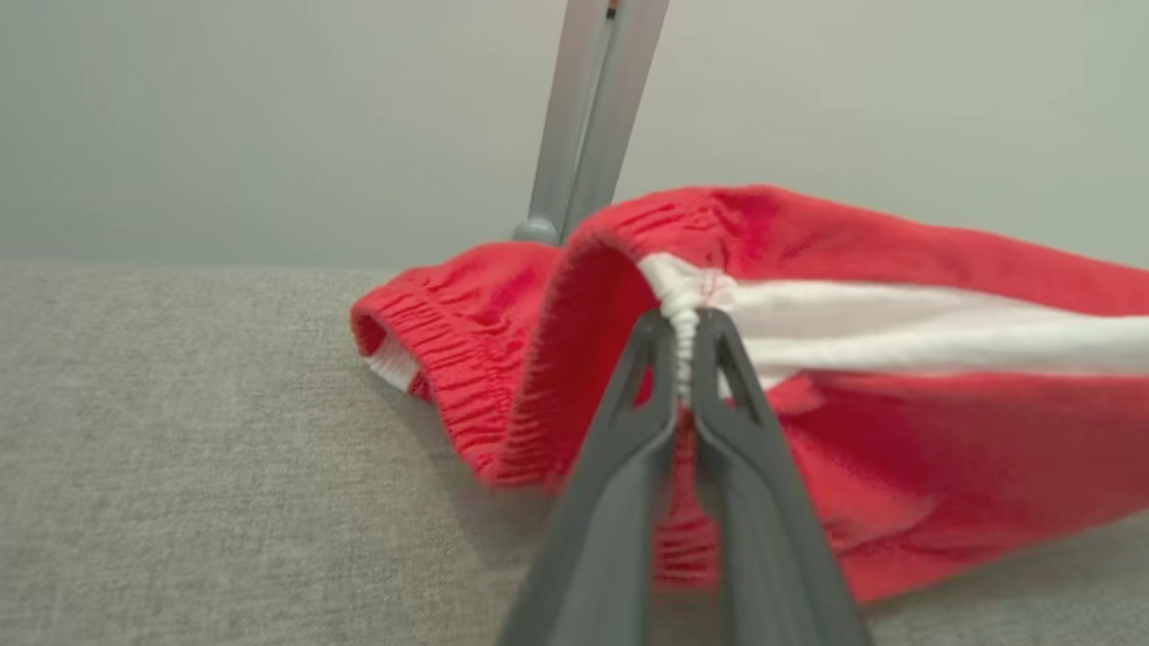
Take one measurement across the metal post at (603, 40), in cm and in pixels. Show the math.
Physical size ≈ 7.6 cm
Endpoints: (562, 31), (654, 51)
Size in the image = √((654 − 562)² + (51 − 31)²) = 94 px
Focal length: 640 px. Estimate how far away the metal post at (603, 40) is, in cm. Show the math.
Depth = focal length × physical size ÷ size in the image = 640 × 7.6 ÷ 94 = 51.7 cm
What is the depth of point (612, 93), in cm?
53.5
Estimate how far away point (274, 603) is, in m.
0.14
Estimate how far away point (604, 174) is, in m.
0.58
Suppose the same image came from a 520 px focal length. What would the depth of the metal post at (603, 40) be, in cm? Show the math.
Depth = focal length × physical size ÷ size in the image = 520 × 7.6 ÷ 94 = 42.0 cm
